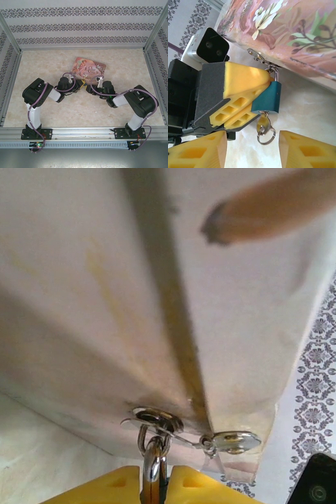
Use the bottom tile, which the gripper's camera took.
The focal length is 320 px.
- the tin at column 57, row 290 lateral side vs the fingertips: left
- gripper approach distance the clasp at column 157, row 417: 1 cm
